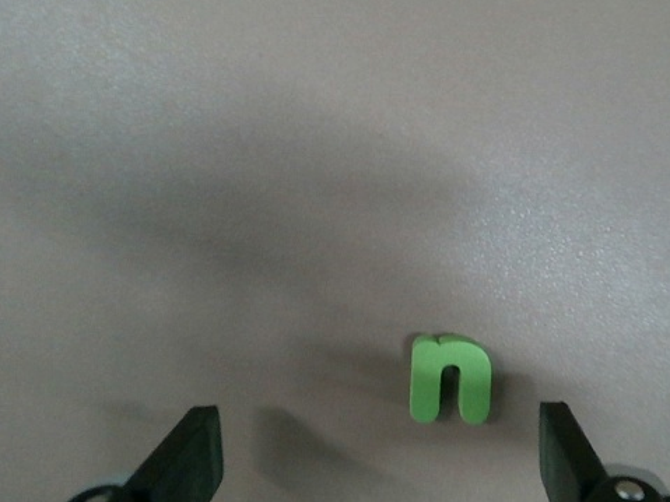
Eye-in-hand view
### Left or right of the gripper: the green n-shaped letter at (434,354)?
right

